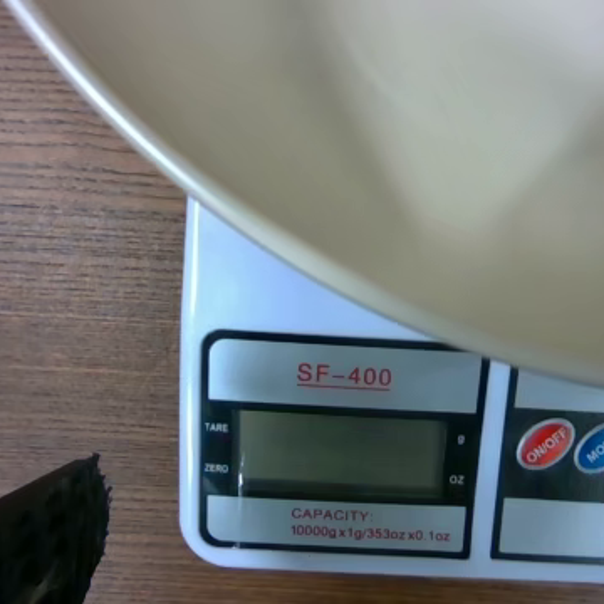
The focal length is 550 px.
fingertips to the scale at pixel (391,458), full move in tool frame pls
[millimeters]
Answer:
6 millimeters to the right, 20 millimeters down, 32 millimeters forward
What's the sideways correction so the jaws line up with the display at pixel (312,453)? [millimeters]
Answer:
13 millimeters to the left
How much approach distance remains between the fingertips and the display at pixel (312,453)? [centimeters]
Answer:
around 3 centimeters
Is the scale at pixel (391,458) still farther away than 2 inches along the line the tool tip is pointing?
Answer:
no
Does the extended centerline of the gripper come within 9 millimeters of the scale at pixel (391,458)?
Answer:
no
